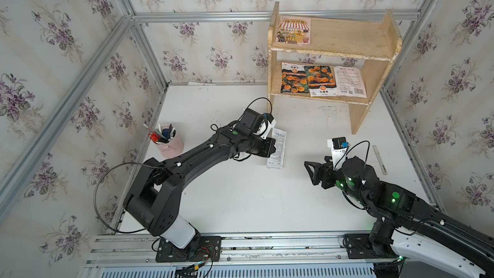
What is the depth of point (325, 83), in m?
0.934
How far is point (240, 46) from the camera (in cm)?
110.5
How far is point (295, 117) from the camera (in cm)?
110.2
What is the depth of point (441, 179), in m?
0.903
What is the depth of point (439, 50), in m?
0.912
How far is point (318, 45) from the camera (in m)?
0.748
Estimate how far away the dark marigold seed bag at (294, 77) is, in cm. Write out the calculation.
Physical span ≈ 11.4 cm
Opposite edges: (280, 77), (308, 77)
Span in the image = 308 − 280 = 28 px
Focal length ≈ 230 px
Depth = focal length × physical span ÷ span in the image = 230 × 11.4 ÷ 28 = 93.6 cm
